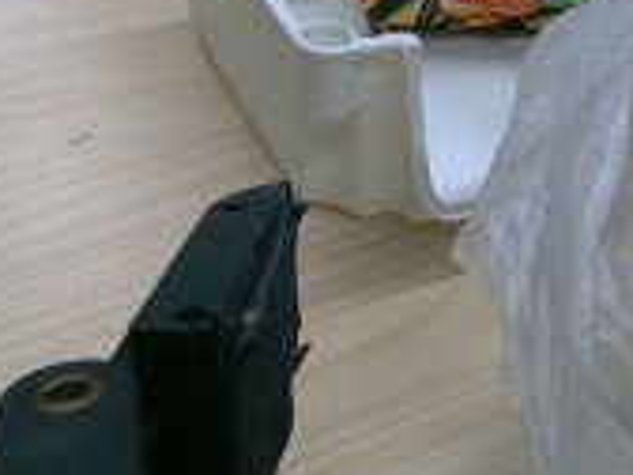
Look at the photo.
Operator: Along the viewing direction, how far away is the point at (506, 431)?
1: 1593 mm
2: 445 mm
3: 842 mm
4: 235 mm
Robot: 4
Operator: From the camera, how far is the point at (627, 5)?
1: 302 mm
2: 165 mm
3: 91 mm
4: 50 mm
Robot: 2
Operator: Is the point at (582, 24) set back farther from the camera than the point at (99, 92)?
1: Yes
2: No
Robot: 2
